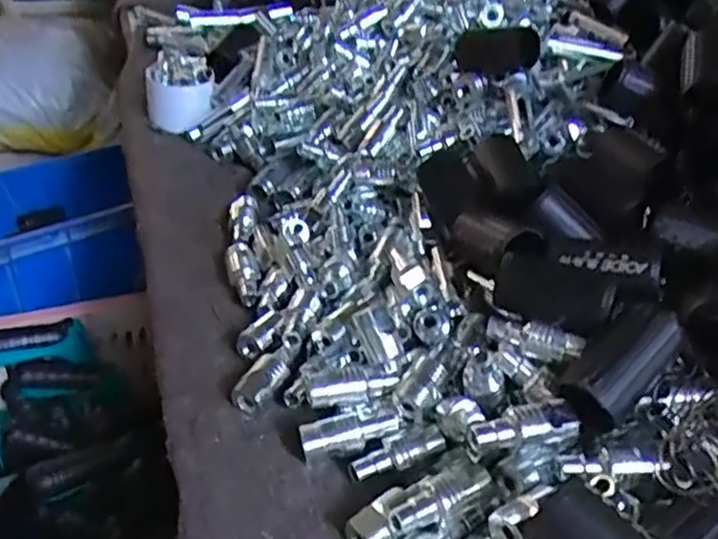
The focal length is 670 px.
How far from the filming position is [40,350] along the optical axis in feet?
2.465

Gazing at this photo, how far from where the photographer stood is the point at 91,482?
64.1cm

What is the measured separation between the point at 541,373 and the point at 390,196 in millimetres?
218

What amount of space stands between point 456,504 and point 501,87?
33.8 centimetres

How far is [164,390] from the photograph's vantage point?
392mm

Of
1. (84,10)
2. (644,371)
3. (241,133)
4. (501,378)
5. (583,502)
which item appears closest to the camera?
(583,502)

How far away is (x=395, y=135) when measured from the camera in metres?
0.536

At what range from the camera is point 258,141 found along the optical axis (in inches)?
23.37

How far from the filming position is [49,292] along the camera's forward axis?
2.977 ft

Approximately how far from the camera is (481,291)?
0.421 meters

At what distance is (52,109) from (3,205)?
3.735ft

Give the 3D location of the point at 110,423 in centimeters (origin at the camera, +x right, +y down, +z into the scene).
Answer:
(-25.1, 15.5, 67.8)

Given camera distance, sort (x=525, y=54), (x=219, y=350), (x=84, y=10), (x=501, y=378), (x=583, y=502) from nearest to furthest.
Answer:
(x=583, y=502) < (x=501, y=378) < (x=219, y=350) < (x=525, y=54) < (x=84, y=10)

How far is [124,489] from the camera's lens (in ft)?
2.054

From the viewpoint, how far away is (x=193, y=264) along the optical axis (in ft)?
1.615

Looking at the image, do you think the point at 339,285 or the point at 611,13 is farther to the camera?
the point at 611,13

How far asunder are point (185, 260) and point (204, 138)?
7.21 inches

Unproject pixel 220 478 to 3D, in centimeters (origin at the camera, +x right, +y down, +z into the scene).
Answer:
(-7.0, 10.6, 34.1)

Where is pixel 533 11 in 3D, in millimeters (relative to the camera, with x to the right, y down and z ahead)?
(159, -236, 614)

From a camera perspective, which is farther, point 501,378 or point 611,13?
point 611,13

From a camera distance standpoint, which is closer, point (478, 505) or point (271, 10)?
point (478, 505)

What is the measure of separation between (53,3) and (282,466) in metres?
2.206
